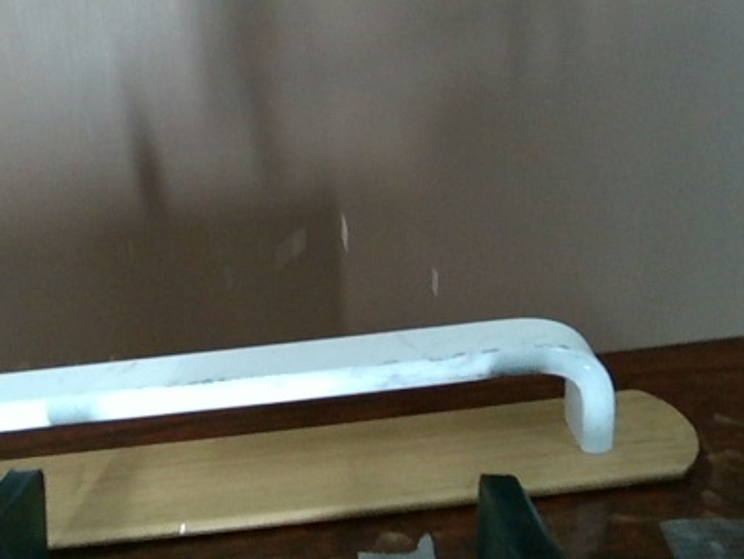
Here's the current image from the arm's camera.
Query: From the wrist camera view, how far is the drawer handle located at 244,388 from the fingertips? Answer in a sentence.
Result: From the end effector fingertips to the drawer handle located at 244,388 it is 2.3 cm.
